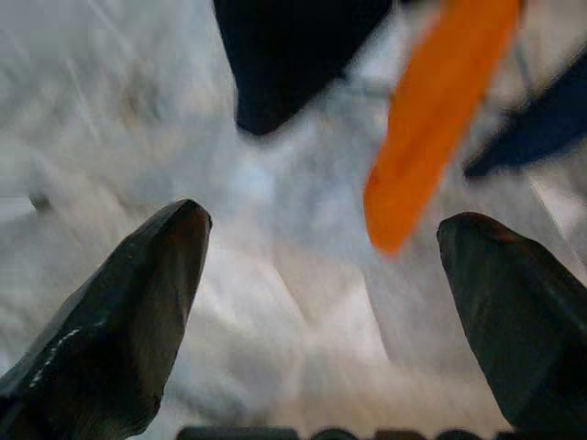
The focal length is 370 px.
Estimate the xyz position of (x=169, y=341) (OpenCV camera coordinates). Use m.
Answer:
(-0.024, 0.024, 0.073)

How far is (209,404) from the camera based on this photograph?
704mm

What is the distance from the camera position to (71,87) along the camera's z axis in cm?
97.1

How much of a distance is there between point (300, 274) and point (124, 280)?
75.0 centimetres

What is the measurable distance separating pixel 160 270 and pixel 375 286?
2.512ft

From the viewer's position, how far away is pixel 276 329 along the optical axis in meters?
0.760

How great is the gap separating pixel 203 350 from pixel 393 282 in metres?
0.417

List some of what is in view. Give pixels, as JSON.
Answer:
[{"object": "orange garment", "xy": [435, 119]}]

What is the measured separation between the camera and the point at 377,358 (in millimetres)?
742

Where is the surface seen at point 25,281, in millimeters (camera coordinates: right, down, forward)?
(-575, 140, 801)

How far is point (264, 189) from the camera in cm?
87.0

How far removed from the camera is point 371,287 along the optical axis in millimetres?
794

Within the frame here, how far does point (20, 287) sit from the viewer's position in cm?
79.9

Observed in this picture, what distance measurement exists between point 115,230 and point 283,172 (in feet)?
1.315

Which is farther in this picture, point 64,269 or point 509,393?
point 64,269

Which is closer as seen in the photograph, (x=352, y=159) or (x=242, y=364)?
(x=242, y=364)

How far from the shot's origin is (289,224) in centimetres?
84.2

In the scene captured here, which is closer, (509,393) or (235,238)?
(509,393)
